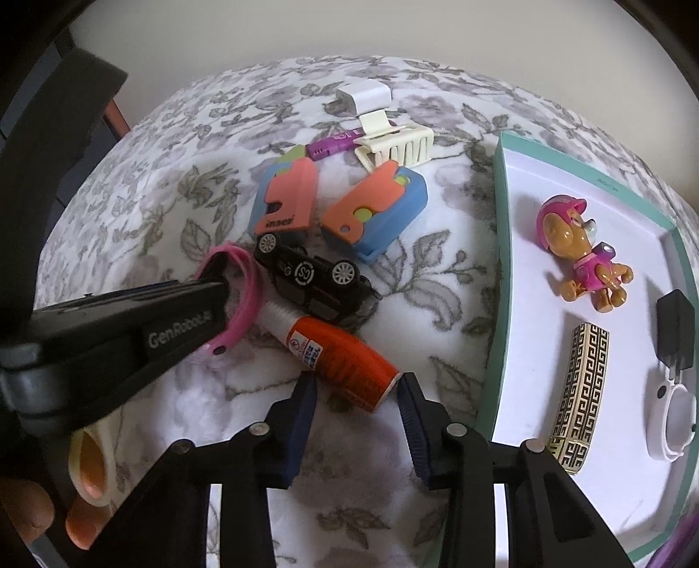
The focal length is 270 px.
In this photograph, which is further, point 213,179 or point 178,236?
point 213,179

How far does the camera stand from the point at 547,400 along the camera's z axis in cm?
10.9

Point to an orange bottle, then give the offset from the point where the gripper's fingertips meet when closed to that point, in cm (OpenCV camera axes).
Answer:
(345,358), offset (-0.5, -1.5, -1.8)

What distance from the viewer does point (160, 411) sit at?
13.0 cm

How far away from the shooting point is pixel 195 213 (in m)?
0.190

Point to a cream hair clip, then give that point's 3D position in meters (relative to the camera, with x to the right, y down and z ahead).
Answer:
[398, 147], at (0.029, -0.107, 0.154)

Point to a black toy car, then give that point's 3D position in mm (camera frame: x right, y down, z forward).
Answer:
[315, 280], at (-17, -12, 116)

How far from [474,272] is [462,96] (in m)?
0.248

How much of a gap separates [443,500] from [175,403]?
6.34 inches

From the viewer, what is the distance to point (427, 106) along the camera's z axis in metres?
0.216

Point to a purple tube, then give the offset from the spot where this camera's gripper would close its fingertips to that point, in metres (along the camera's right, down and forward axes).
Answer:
(332, 142), offset (-0.018, -0.168, 0.057)

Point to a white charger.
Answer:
[365,98]

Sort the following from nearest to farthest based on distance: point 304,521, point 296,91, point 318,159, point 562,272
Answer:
point 304,521, point 562,272, point 318,159, point 296,91

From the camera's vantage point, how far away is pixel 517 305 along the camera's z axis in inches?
5.11

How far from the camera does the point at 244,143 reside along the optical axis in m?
0.221

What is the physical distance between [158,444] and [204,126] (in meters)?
0.375

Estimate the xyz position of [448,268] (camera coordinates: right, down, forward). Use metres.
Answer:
(0.053, -0.022, 0.145)

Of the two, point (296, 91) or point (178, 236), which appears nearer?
point (178, 236)

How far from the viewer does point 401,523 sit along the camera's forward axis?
0.324 ft

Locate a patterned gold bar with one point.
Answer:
[581,393]

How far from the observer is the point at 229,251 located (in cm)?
14.4

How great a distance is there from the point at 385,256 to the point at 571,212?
11.9 centimetres

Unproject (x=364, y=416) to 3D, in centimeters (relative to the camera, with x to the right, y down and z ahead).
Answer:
(0.5, 5.2, 12.2)
